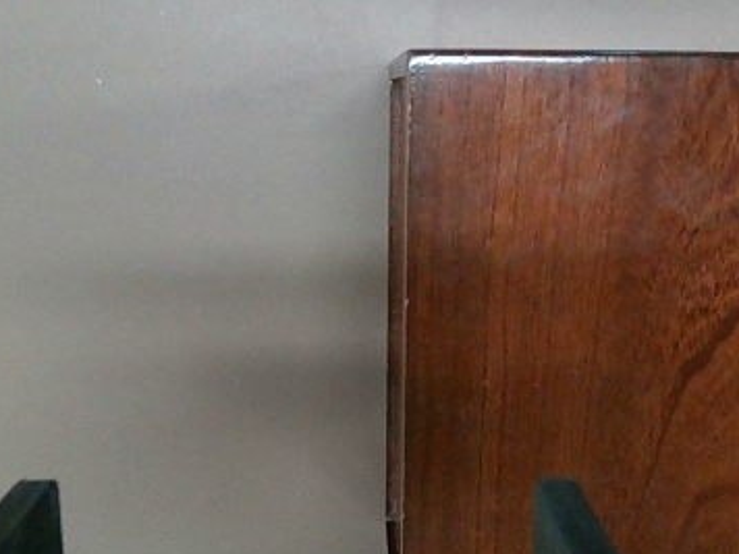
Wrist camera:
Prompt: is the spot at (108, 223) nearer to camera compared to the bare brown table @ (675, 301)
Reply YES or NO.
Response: NO

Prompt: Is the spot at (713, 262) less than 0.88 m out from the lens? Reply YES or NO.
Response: YES

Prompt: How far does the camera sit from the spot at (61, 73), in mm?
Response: 542 mm

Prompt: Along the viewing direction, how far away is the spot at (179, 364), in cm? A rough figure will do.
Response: 59 cm

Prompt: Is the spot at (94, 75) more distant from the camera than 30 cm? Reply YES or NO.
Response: YES

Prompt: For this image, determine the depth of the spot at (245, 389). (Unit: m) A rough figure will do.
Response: 0.60 m

